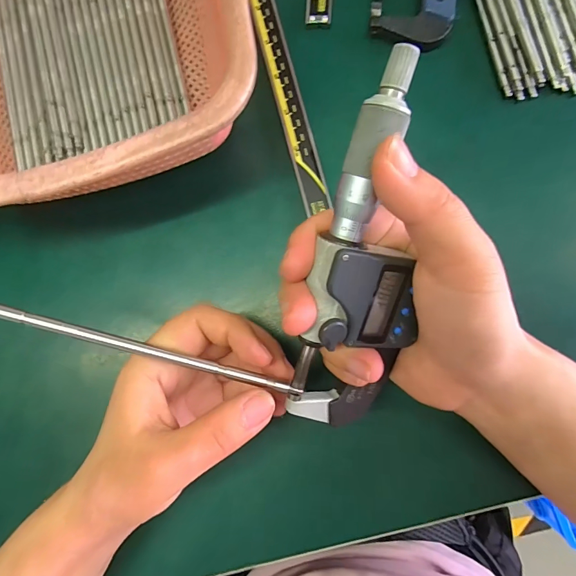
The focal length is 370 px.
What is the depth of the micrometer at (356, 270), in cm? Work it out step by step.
Opposite edges: (405, 43), (344, 425)
Real span ≈ 15.8 cm
Span in pixels = √((405 - 344)² + (425 - 43)²) = 387 px
Depth = focal length × real span / span in pixels = 370 × 15.8 / 387 = 15.1 cm
